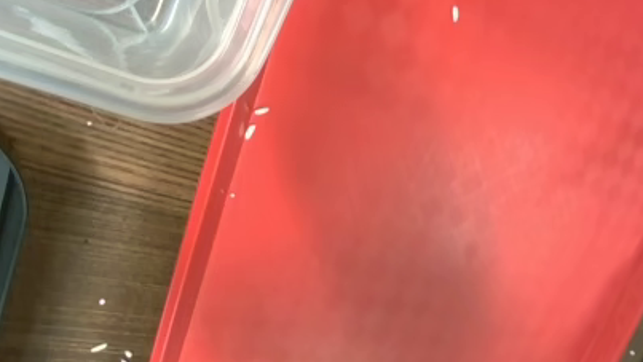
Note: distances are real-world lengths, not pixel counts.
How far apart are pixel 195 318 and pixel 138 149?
0.08m

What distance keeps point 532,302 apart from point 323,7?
212 millimetres

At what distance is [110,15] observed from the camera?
0.18 meters

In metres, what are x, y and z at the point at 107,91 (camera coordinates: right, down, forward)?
(-0.038, -0.016, 0.094)

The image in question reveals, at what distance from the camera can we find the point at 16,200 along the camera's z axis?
18.9cm

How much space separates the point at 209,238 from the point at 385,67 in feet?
0.34

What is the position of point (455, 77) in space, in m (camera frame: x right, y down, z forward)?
(0.061, -0.047, 0.236)

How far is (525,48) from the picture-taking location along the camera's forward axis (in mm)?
245

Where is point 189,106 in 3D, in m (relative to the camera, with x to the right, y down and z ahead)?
(-0.025, -0.014, 0.100)

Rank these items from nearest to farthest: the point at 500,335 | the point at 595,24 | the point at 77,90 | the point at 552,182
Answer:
the point at 77,90, the point at 595,24, the point at 552,182, the point at 500,335

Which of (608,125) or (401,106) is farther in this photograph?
(608,125)

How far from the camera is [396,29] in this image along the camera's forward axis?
220 mm

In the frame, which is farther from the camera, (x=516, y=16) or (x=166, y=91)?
(x=516, y=16)

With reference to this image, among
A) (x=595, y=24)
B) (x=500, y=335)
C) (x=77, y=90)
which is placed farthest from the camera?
(x=500, y=335)

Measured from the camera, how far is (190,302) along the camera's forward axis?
22.5 centimetres

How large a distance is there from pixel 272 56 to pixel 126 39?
2.05 inches

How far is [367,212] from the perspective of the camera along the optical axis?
242mm

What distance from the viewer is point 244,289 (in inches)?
9.09

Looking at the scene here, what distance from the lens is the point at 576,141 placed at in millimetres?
275

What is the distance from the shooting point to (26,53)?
3.58 inches

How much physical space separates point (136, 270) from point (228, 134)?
0.07 meters

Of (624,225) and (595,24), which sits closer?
(595,24)

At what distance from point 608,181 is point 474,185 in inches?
3.80
